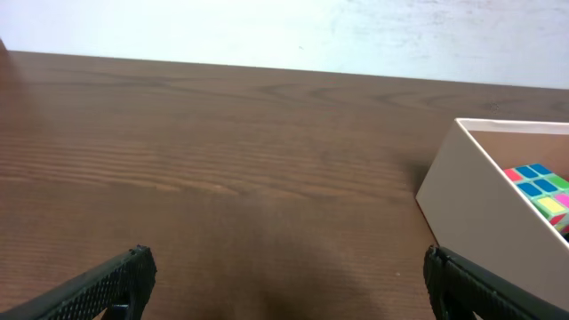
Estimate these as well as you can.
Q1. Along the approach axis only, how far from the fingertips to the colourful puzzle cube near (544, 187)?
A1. 145 mm

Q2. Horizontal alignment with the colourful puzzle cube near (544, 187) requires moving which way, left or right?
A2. right

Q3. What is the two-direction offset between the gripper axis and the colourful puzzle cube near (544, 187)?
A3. right 227 mm; down 59 mm

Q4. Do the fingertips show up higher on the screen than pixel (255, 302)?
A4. yes

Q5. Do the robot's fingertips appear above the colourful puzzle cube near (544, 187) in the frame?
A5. no

